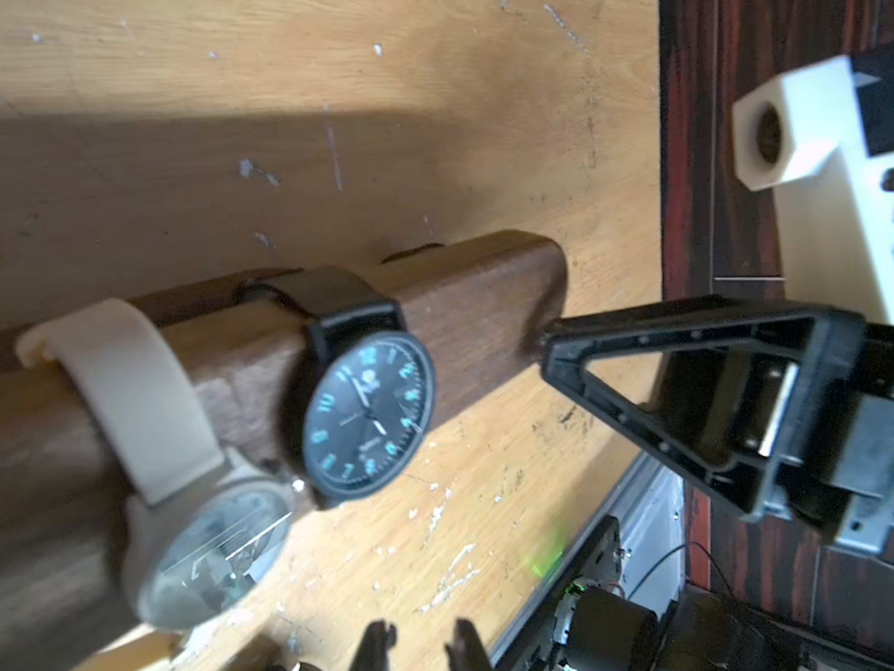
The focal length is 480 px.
If the gripper visits the pale rubber strap at column 108, row 347 and then comes home, is the outward part of the trip rightward as seen from the wrist camera?
=> no
From the camera's view, which side of the black-dial watch at column 367, row 379 should I push, left or right, to slide it toward the white watch at column 209, row 509?
=> right
If the white watch at column 209, row 509 were slid straight up to the top edge of the photo, would it still be in the right half?
=> no
Suppose the photo is turned upside down. Does the black-dial watch at column 367, row 379 end up nearer the top than the white watch at column 209, row 509?
=> no
If I put my fingers on the left side of the black-dial watch at column 367, row 379, from the camera's view, are they between the black-dial watch at column 367, row 379 and the pale rubber strap at column 108, row 347?
=> yes
